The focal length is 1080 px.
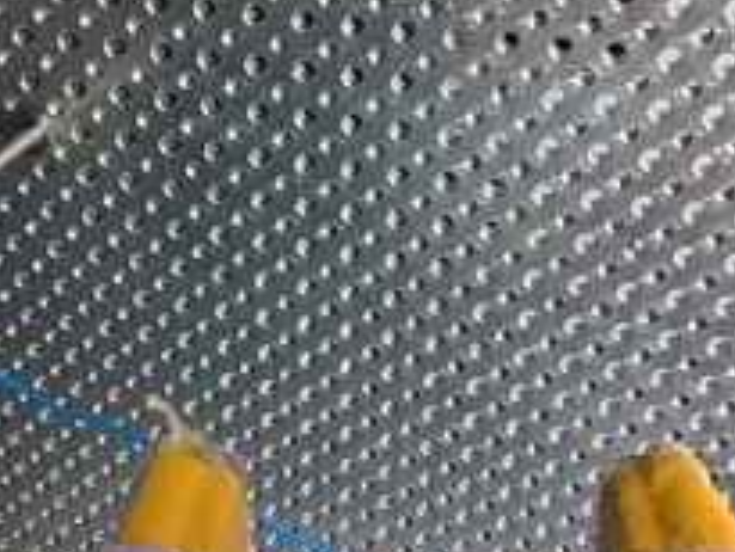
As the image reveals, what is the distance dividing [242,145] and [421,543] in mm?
226

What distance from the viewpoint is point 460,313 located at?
18.61 inches

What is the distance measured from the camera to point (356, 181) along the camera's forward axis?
453 mm

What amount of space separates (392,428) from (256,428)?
70 mm

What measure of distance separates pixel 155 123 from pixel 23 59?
0.060m

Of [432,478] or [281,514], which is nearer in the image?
[432,478]

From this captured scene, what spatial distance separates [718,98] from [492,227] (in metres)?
0.104

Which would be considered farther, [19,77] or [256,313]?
[256,313]

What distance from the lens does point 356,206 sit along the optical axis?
0.459 m

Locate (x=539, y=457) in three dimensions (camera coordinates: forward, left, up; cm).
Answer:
(50.1, -8.1, -8.5)

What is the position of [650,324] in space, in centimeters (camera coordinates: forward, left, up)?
(45.2, -12.0, -2.0)

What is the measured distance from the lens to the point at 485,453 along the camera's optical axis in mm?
508

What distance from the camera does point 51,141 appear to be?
479 mm

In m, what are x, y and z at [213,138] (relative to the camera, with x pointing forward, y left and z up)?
(0.460, 0.065, 0.058)

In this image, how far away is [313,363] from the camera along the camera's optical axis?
0.506m

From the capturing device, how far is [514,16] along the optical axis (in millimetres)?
403

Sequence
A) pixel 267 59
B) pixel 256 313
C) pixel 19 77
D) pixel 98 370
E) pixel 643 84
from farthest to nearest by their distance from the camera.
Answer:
pixel 98 370, pixel 256 313, pixel 19 77, pixel 267 59, pixel 643 84

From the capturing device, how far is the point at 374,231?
46.3cm

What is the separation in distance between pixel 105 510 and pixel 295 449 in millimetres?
127

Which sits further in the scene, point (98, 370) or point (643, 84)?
point (98, 370)

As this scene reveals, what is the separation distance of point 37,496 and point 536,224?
32.6cm

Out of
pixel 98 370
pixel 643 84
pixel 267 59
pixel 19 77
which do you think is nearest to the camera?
pixel 643 84

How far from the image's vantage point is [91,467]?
0.575m
